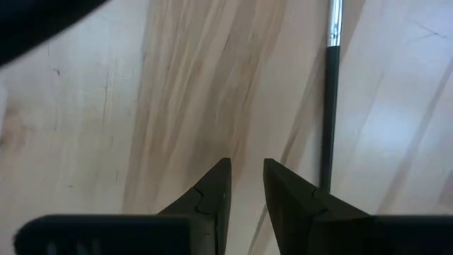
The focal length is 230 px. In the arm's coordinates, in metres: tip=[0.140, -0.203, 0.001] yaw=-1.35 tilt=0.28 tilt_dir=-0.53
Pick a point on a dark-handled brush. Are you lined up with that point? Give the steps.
Dark-handled brush: at (328, 92)
Where the gripper would land: (239, 158)
Offset right in the picture ≈ 0.050 m
Offset up in the picture ≈ 0.037 m
Picture right, in the arm's axes = (cos(yaw), sin(yaw)) = (cos(-1.35), sin(-1.35)) = (0.219, -0.976)
Picture up, in the arm's axes = (-sin(yaw), cos(yaw)) = (0.976, 0.219)
Move = offset right · picture right + offset up · picture up = 0.050 · (0.219, -0.976) + 0.037 · (0.976, 0.219) = (0.047, -0.041) m
New position = tip + move = (0.140, -0.203) + (0.047, -0.041) = (0.187, -0.244) m
Distance to move = √(0.047² + (-0.041)²) = 0.062 m
Lined up (within 0.02 m)? 0.062 ≥ 0.02, so no
